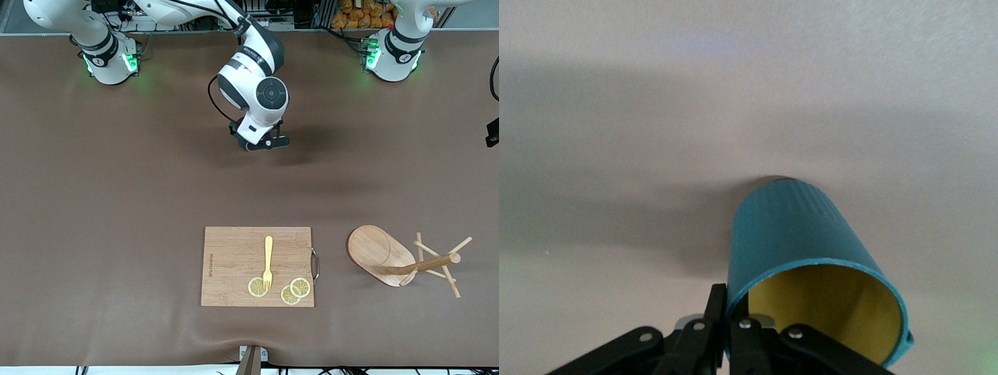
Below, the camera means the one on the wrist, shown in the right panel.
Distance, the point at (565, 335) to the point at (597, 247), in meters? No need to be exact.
Roughly 0.11 m in a straight line.
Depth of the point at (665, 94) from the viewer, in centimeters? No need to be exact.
The depth is 18 cm.
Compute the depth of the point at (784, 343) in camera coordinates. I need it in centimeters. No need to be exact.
Roughly 11 cm.
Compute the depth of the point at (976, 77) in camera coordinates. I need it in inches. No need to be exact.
The depth is 7 in.
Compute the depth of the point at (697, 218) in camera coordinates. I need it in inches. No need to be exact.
About 9 in.
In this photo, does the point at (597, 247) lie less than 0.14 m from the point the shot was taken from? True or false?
false
